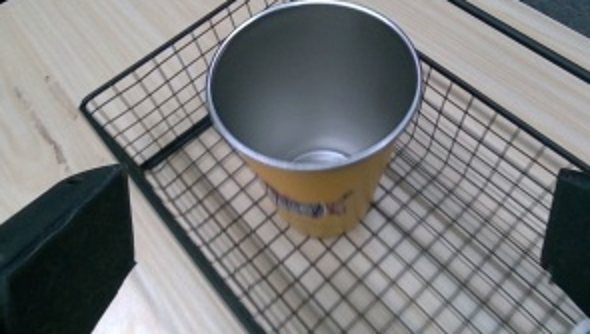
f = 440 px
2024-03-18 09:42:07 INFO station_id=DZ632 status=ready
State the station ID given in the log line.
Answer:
The station ID is DZ632.
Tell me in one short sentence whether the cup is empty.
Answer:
Yes, the cup is empty.
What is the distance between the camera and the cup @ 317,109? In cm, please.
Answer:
25.1 cm
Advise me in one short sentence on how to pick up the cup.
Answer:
Grip it firmly around its sides and lift it straight up so it clears the basket.
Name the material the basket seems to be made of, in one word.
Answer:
Metal
